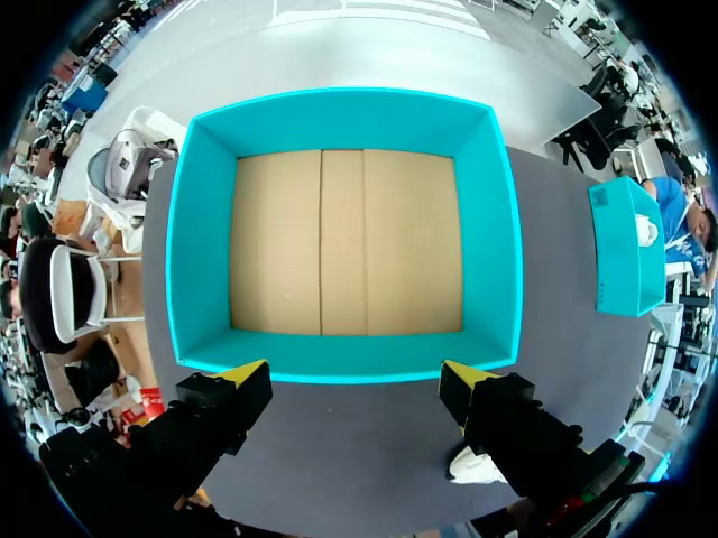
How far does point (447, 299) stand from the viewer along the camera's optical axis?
1.097 feet

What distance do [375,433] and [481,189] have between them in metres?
0.408

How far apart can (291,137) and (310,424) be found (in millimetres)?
450

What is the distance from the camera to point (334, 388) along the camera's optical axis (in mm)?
338

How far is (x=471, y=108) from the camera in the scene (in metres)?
0.203

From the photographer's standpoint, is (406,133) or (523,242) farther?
(523,242)

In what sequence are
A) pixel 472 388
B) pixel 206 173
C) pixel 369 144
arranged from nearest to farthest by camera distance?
pixel 472 388, pixel 206 173, pixel 369 144

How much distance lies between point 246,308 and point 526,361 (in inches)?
19.74

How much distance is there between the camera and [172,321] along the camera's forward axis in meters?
0.196

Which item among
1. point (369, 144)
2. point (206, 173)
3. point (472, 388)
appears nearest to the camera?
point (472, 388)

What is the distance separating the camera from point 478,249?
286mm

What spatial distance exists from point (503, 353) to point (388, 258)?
7.80 inches

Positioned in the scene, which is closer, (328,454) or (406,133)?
(406,133)

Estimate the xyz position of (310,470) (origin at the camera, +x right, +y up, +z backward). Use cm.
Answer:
(-9.1, -38.0, -33.8)

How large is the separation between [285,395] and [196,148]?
384mm

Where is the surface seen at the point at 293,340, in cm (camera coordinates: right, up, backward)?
(-8.5, -8.8, -30.2)

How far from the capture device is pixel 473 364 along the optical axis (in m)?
0.203

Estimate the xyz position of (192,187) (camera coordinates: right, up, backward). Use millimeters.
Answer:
(-202, 107, -226)

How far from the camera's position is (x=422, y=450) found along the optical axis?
0.341m

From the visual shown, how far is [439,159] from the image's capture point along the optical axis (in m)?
0.333

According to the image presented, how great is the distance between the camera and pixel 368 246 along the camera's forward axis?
332 mm

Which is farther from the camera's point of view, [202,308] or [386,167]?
[386,167]

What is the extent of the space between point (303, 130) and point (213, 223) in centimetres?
17.8
